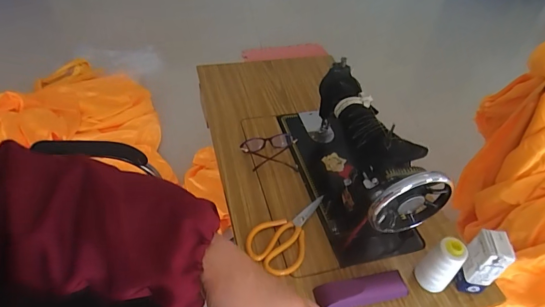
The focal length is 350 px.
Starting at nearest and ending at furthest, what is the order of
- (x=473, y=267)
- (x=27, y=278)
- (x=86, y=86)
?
(x=27, y=278)
(x=473, y=267)
(x=86, y=86)

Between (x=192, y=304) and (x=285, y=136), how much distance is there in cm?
54.8

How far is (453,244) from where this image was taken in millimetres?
545

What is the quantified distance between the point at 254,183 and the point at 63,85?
166.9 centimetres

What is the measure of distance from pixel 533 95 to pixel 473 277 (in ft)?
2.167

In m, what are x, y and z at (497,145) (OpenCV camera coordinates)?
(0.701, -0.024, 1.107)

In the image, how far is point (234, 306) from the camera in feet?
0.837

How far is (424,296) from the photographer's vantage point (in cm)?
61.1

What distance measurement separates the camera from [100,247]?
26.5 centimetres

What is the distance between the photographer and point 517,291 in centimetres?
90.9

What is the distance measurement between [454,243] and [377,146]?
187 mm

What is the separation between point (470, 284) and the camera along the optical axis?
58.5cm

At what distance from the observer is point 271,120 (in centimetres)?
88.2

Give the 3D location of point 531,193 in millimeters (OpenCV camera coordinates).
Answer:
(692, 107, 950)

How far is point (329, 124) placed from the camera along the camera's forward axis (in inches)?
33.29

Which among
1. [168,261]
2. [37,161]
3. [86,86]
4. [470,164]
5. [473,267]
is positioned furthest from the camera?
[86,86]

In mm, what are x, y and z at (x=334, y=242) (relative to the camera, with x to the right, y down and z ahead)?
(115, 166, 662)

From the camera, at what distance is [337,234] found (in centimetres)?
66.2

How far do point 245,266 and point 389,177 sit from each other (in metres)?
0.324

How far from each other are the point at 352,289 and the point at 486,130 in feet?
3.512

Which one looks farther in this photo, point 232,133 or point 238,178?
point 232,133

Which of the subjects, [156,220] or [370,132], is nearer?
[156,220]

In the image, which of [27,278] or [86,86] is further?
[86,86]
